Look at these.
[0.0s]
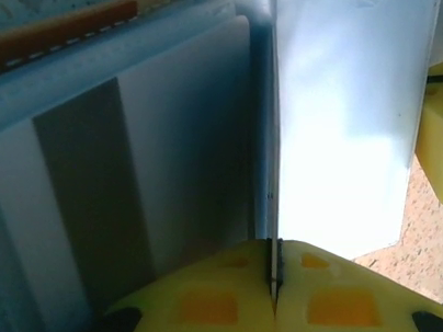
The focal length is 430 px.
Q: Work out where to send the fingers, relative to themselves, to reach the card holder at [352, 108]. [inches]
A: right: 0.8 / up: 0.7 / forward: 1.6
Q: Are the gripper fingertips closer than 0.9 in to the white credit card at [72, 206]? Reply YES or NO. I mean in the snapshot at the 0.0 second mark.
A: NO
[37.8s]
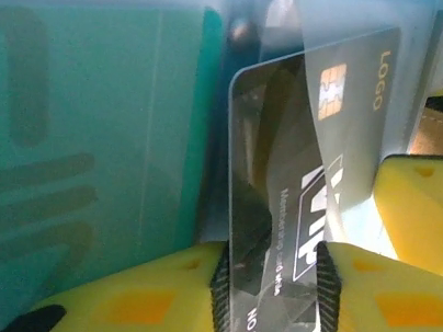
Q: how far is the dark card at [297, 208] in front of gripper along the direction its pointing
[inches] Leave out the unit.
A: 0.3
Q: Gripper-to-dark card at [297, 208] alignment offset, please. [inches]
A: right: 0.2 / up: 0.4
